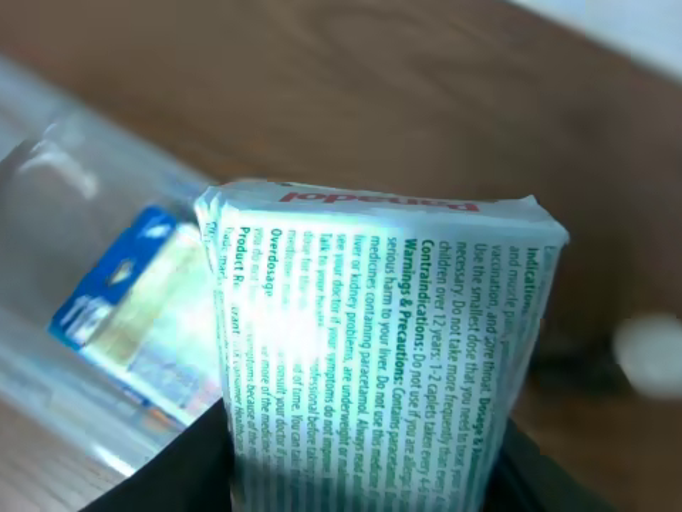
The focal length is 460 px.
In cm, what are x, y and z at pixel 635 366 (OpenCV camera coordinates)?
(14.2, 5.3, 21.6)

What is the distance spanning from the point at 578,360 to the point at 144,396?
253 millimetres

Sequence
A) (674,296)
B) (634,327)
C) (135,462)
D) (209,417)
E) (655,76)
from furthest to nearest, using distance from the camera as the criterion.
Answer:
(655,76) > (674,296) > (135,462) > (634,327) > (209,417)

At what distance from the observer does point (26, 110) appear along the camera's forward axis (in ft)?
1.073

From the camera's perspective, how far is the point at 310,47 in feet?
1.266

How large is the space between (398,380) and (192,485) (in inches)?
1.31

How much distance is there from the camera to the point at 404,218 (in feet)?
0.203

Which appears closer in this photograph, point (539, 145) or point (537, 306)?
point (537, 306)

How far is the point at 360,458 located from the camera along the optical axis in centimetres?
6.9

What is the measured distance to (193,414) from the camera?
10.65 inches

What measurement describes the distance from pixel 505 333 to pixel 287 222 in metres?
0.033

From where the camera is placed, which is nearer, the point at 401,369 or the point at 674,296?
the point at 401,369

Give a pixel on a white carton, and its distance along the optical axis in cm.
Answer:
(387,327), 6.4 cm

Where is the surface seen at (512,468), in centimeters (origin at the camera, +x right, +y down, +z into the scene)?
(2.4, 3.0, 6.5)

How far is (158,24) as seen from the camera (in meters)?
0.387

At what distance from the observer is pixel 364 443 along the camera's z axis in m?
0.068

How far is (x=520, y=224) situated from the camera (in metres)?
0.061
